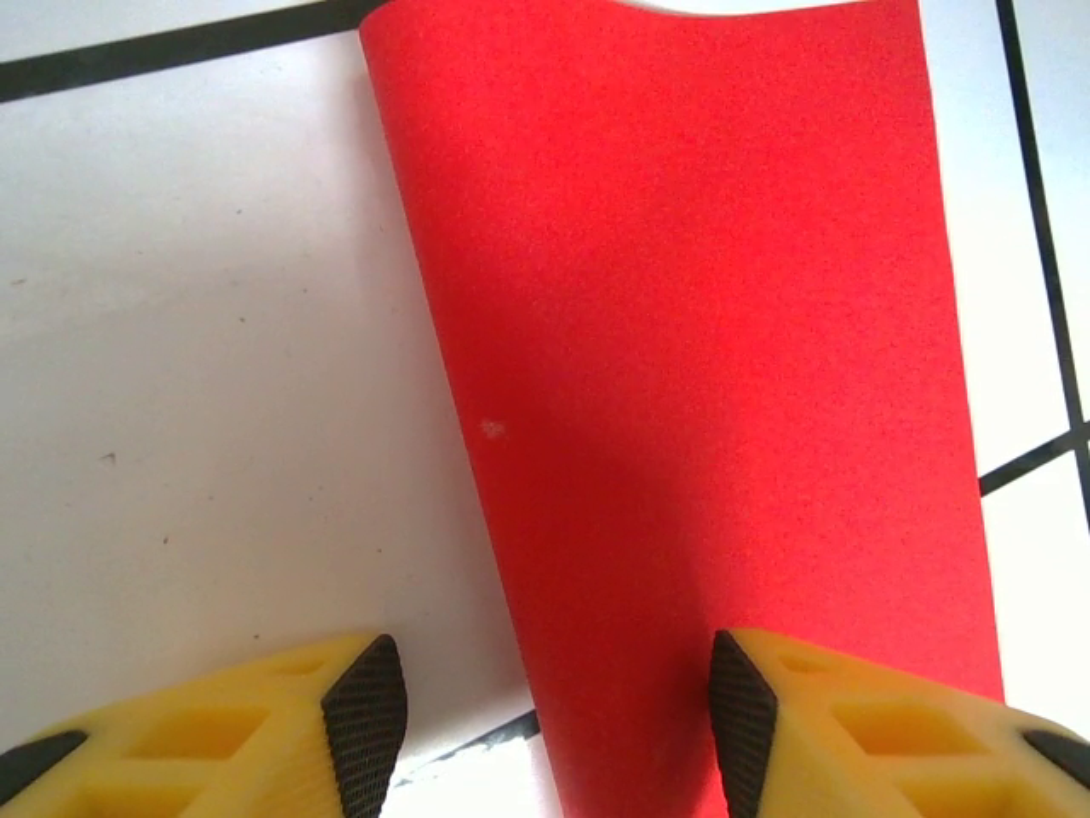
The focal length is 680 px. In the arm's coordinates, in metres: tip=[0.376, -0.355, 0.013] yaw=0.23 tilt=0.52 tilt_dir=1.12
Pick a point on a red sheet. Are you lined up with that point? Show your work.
Red sheet: at (675, 217)
Spot straight below the gripper: (551, 658)
Gap right in the picture ≈ 0.020 m
Gap up in the picture ≈ 0.062 m
Picture right, in the arm's axes = (cos(yaw), sin(yaw)) = (cos(0.23), sin(0.23)) = (0.974, 0.228)
Picture up, in the arm's axes = (-sin(yaw), cos(yaw)) = (-0.228, 0.974)
Move = gap right * picture right + gap up * picture up = 0.020 * (0.974, 0.228) + 0.062 * (-0.228, 0.974) = (0.005, 0.065) m
New position = tip + move = (0.376, -0.355) + (0.005, 0.065) = (0.381, -0.290) m
Length of the move = sqrt(0.005^2 + 0.065^2) = 0.065 m
Lined up (within 0.02 m)? 0.065 >= 0.02, so no
